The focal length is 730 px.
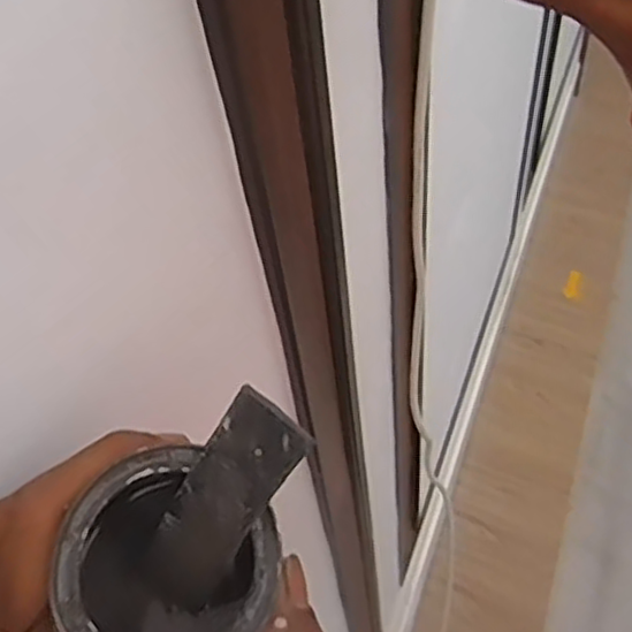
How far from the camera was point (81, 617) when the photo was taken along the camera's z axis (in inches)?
8.95

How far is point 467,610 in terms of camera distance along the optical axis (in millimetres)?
2145

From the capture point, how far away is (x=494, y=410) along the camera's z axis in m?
2.397

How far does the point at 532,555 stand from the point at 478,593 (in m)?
0.211

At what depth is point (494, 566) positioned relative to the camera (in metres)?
2.212

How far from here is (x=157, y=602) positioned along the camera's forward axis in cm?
26.0

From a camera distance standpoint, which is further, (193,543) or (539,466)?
(539,466)

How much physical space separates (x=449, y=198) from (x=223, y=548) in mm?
1708

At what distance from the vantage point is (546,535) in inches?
89.80

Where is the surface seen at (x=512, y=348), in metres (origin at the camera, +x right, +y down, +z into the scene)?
(0.666, 0.101, 2.504)

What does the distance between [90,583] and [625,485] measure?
2.250 metres

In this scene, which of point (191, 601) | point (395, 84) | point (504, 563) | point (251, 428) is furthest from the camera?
point (504, 563)

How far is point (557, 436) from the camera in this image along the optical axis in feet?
7.901

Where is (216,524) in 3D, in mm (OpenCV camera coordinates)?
(-31, 64, 246)

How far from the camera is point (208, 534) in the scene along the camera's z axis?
0.818 ft

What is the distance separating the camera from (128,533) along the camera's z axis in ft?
0.862

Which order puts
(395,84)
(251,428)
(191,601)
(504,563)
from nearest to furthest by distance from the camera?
(251,428) → (191,601) → (395,84) → (504,563)

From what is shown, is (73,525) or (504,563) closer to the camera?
(73,525)

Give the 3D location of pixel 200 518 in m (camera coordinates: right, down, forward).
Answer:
(-0.036, 0.063, 0.248)

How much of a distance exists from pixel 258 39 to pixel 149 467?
0.226m

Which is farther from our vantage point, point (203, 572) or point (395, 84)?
point (395, 84)

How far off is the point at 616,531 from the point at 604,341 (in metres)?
0.636
